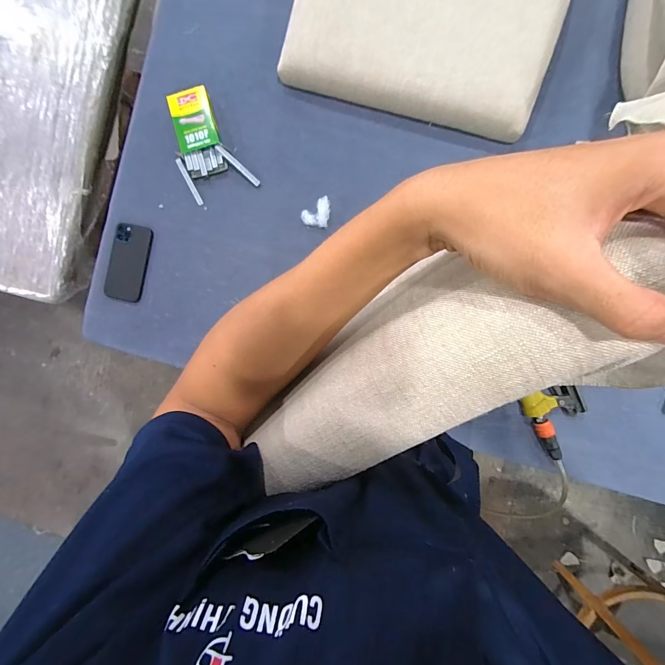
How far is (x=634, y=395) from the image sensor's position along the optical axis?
2.195ft

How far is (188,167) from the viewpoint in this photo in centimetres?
65.4

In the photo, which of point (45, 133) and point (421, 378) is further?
point (45, 133)

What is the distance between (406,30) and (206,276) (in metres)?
0.540

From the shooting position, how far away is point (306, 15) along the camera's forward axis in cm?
59.9

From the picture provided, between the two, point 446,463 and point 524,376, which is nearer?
point 524,376

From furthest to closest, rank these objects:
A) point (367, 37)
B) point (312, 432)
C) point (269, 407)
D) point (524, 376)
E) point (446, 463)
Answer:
1. point (367, 37)
2. point (446, 463)
3. point (269, 407)
4. point (312, 432)
5. point (524, 376)

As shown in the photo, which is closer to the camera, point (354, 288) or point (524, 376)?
point (524, 376)

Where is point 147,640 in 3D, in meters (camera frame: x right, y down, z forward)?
(-0.082, 0.136, 0.146)

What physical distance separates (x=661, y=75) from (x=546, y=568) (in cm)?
163.4

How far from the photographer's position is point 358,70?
1.990 feet

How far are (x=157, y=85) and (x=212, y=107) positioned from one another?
0.111 meters

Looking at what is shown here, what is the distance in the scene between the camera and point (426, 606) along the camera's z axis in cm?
16.5

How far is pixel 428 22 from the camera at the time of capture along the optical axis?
0.591 metres

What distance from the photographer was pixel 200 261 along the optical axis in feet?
2.187

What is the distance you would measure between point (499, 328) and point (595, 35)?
32.22 inches

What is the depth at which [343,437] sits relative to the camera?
23.7cm

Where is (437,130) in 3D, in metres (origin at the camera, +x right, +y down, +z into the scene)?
(0.190, -0.371, 0.659)

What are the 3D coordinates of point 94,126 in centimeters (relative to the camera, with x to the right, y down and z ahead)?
(-50.2, -42.9, 70.6)

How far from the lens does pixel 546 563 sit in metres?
1.428

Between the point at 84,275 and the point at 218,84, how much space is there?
497 millimetres

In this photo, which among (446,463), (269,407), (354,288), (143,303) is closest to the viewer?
(354,288)

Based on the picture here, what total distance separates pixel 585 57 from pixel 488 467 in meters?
1.327
